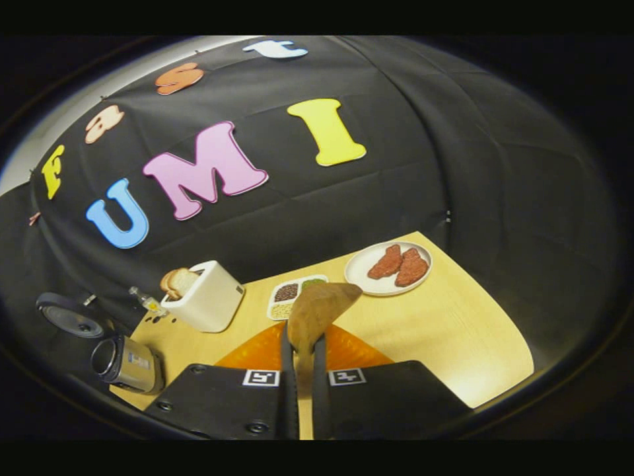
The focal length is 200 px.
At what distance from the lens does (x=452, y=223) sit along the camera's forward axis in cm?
66.1

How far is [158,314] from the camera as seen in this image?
1.727 ft

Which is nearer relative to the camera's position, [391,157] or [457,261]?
[391,157]

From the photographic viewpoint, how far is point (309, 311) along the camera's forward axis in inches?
4.32

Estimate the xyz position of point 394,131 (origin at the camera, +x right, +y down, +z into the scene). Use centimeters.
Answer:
(25.4, -39.0, 50.1)

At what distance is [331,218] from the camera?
62.4cm

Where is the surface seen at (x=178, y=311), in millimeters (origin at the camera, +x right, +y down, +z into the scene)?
(-313, 185, 340)

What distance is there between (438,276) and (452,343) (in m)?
0.181

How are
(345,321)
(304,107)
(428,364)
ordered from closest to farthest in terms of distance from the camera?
(428,364)
(345,321)
(304,107)

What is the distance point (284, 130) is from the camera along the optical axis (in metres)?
0.475

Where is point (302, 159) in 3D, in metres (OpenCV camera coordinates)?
(-0.035, -0.253, 0.525)

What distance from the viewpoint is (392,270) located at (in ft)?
1.373

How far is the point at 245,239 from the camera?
62.1cm

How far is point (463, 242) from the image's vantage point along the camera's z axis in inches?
25.16

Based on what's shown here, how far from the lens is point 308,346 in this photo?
102 mm

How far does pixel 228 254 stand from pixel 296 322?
0.605 metres

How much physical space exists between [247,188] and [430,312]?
1.879ft

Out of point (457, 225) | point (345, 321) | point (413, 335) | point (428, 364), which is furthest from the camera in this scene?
point (457, 225)

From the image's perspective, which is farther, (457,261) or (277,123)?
(457,261)

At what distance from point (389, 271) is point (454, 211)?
483 mm

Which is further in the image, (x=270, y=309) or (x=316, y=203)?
(x=316, y=203)

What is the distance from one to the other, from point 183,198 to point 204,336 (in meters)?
0.484

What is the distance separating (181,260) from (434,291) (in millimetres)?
804
